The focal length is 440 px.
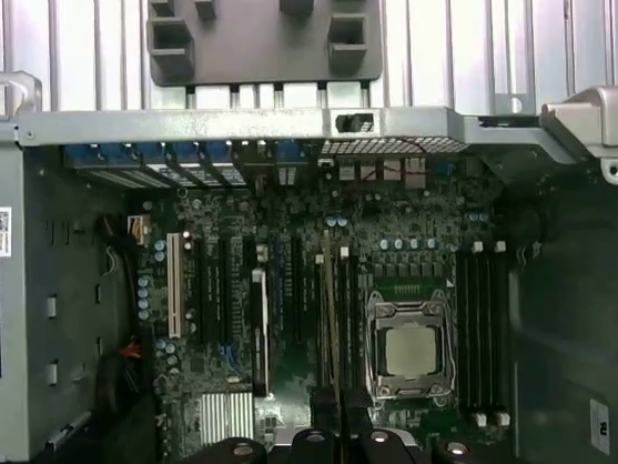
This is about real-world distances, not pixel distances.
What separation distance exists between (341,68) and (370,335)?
0.238m

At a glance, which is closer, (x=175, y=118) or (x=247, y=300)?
(x=175, y=118)

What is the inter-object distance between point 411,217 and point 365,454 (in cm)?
29.8

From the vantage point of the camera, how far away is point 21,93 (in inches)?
10.15

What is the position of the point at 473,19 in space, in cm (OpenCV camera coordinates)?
(15.5, -20.1, 41.2)

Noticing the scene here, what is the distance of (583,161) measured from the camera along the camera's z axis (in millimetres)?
255

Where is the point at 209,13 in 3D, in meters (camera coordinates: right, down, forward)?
(-0.087, -0.191, 0.386)

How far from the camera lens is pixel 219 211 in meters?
0.378

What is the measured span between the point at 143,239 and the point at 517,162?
0.288 m

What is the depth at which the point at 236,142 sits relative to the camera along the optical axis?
0.876ft

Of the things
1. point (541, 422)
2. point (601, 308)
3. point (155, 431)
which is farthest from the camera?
point (155, 431)

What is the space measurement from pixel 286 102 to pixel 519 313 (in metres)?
0.278

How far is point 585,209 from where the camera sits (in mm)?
284

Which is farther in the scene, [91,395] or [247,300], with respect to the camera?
[247,300]

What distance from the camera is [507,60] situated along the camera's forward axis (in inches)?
16.24

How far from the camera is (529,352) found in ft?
1.177

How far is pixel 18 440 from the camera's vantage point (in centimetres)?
22.4

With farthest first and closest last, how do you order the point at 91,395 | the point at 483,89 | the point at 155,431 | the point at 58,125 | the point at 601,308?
the point at 483,89, the point at 155,431, the point at 91,395, the point at 601,308, the point at 58,125

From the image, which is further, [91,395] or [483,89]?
[483,89]

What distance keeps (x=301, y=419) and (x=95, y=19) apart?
0.399m

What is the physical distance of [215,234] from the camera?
0.378 metres

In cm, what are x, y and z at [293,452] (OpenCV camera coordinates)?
(-0.4, 5.4, 10.5)

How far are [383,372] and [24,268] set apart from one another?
0.912 ft
